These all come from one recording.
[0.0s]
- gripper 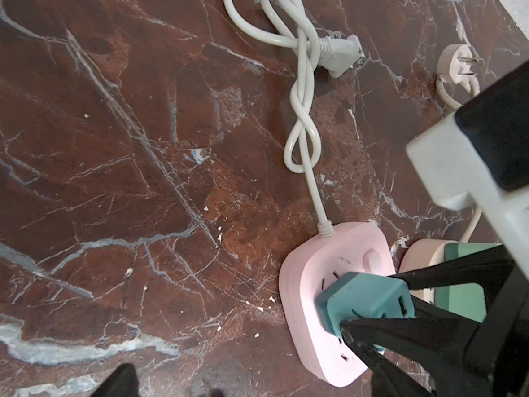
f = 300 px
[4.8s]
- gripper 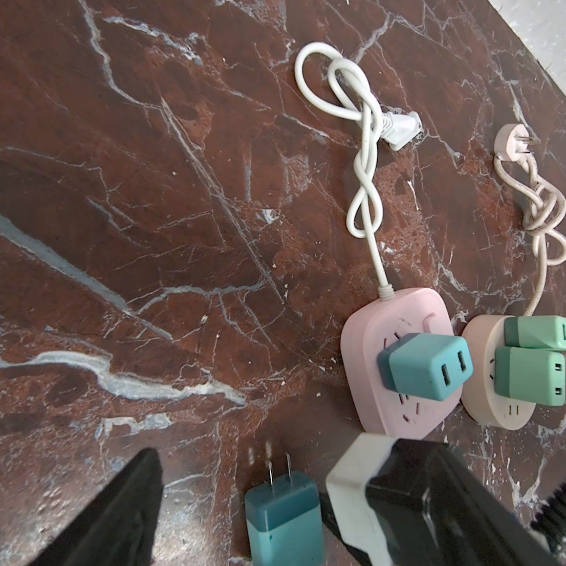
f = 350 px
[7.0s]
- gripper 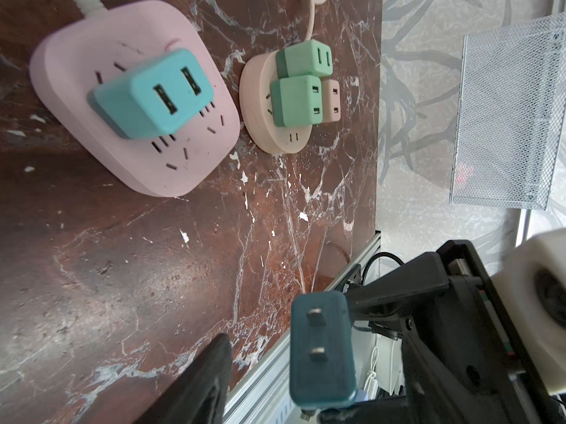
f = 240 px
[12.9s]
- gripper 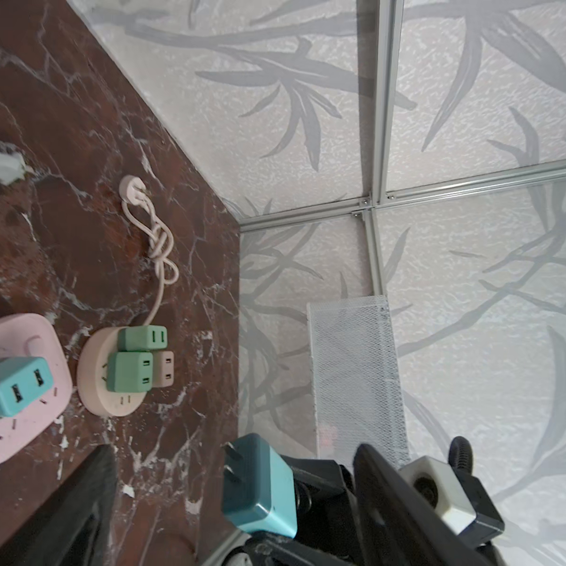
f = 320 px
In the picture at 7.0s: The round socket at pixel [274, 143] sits 20.6 centimetres from the gripper's fingertips.
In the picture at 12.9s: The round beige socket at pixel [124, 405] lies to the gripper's left.
